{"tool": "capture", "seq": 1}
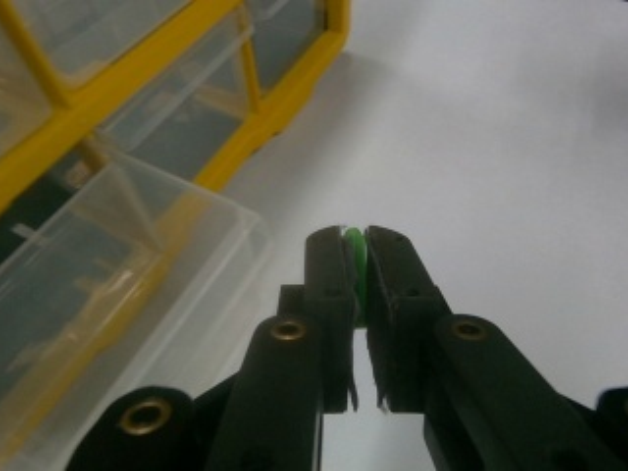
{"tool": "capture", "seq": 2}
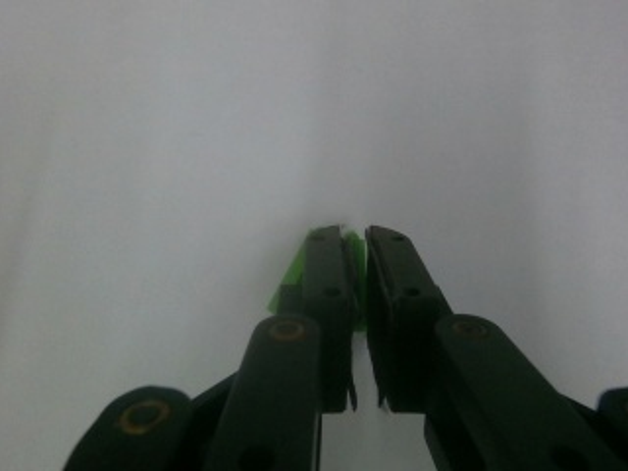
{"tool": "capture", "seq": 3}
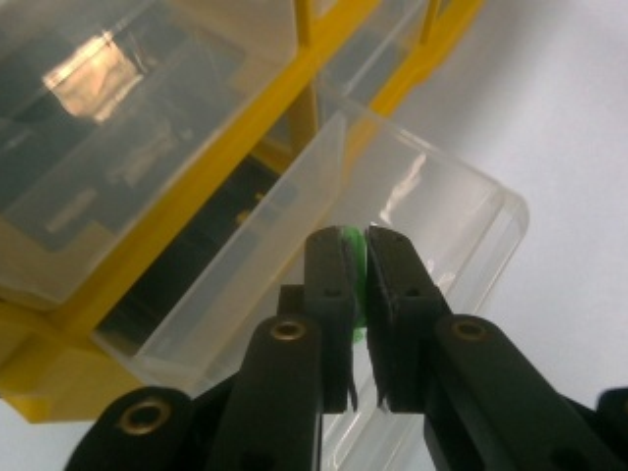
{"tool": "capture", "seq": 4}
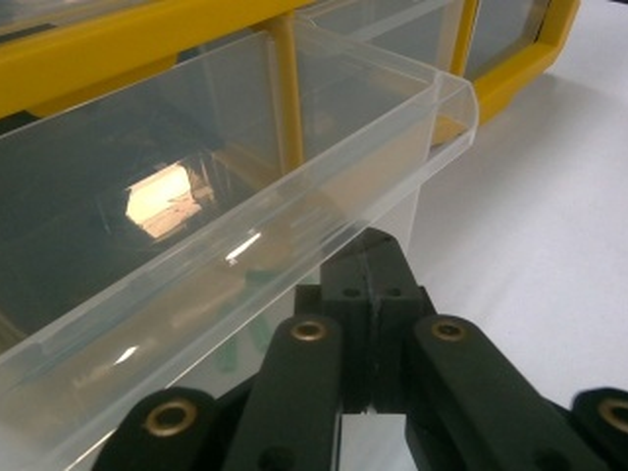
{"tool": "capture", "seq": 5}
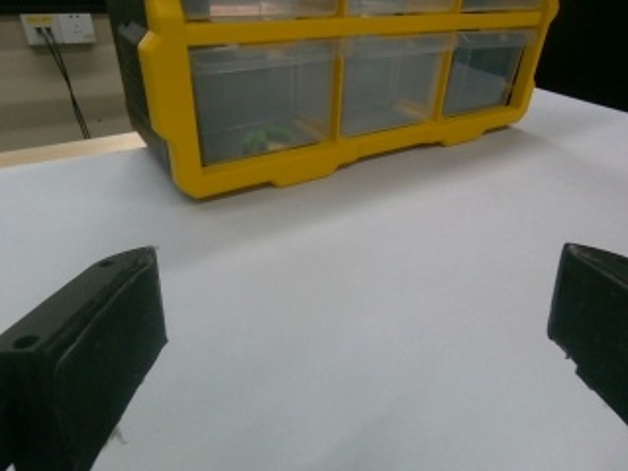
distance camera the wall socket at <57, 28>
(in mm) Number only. 1161
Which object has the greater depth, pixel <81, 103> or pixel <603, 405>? pixel <81, 103>
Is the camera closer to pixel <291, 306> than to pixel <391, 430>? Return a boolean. False
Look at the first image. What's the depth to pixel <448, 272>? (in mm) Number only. 265
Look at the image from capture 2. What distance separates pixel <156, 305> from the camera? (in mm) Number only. 111
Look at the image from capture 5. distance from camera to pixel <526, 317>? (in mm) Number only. 234
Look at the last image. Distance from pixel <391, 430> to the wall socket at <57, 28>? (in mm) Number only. 1392
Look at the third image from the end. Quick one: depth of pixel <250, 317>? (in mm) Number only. 226
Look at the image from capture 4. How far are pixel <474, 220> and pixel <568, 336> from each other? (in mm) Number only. 70
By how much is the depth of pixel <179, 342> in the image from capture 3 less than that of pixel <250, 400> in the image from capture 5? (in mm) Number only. 29
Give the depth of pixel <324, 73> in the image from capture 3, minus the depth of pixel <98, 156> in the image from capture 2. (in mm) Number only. 47
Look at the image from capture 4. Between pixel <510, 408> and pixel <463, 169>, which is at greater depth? pixel <463, 169>
